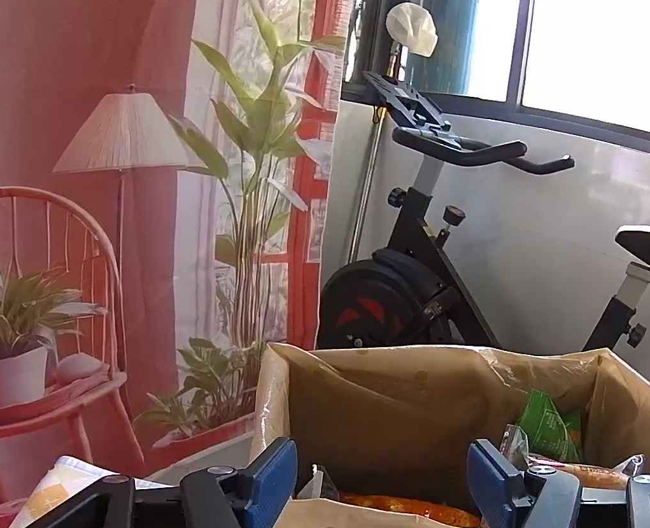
the spot at pixel 105,389 depth from viewpoint - 0.741 meters
distance camera to the spot at pixel 496,142 - 1.279 meters
camera-to-spot at pixel 579,137 distance - 1.118 meters
viewer distance to the spot at pixel 454,72 - 1.514 meters
which nearer the spot at pixel 398,419 or the spot at pixel 206,193 - the spot at pixel 398,419
the spot at pixel 105,389 to the spot at pixel 398,419 straight line - 0.592 meters
the spot at pixel 487,81 observed depth - 1.439 meters
